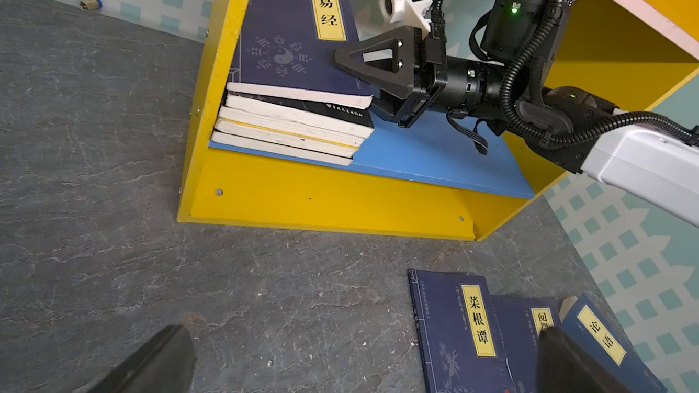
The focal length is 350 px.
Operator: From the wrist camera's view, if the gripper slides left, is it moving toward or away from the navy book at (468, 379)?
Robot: away from
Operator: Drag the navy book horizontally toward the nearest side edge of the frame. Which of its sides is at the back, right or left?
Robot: left
